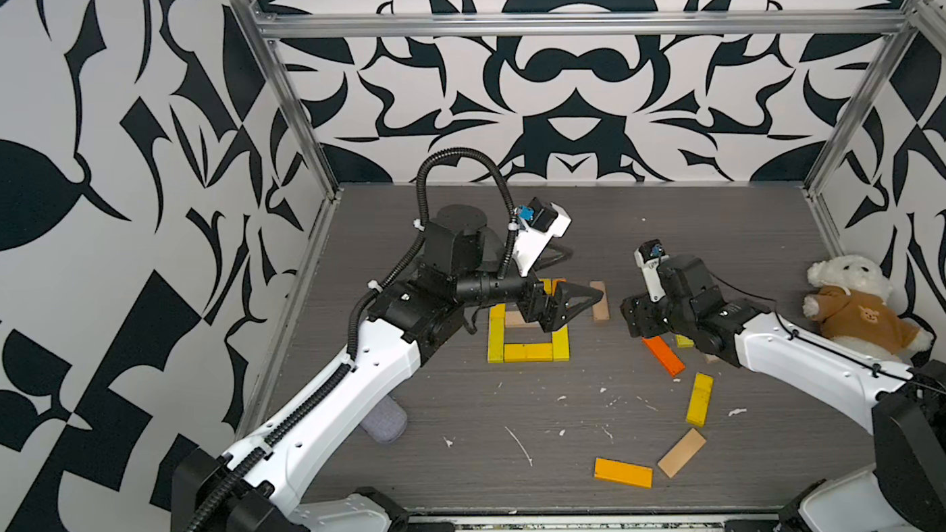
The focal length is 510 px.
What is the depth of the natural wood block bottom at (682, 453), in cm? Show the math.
Endpoints: (664, 472), (701, 434)
Real size ≈ 8.9 cm
Size in pixels = √((701 - 664)² + (472 - 434)²) = 53 px
Depth = focal length · real size / size in pixels = 510 · 8.9 / 53 = 85.6 cm
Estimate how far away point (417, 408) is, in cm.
89.4
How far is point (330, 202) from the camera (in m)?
1.25
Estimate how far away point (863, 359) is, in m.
0.52
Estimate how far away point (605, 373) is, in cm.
93.5
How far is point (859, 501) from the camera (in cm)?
55.4
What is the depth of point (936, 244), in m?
0.88
